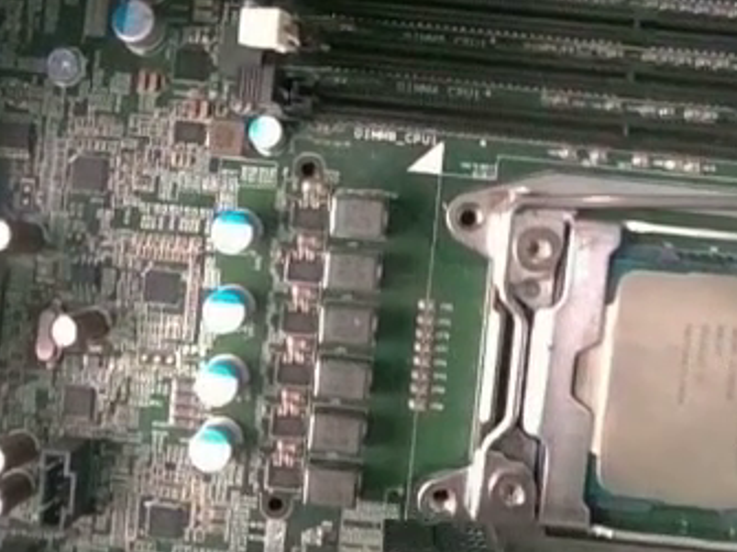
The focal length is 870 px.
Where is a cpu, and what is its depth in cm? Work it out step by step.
Location: (709, 383)
Endpoints: (684, 506), (707, 274)
Span in the image = sqrt((707 - 684)**2 + (506 - 274)**2) = 233 px
True span ~ 4.4 cm
Depth = focal length * true span / span in the image = 870 * 4.4 / 233 = 16.4 cm
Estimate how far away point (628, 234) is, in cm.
16.8
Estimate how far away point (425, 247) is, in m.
0.17
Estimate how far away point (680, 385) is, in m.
0.16
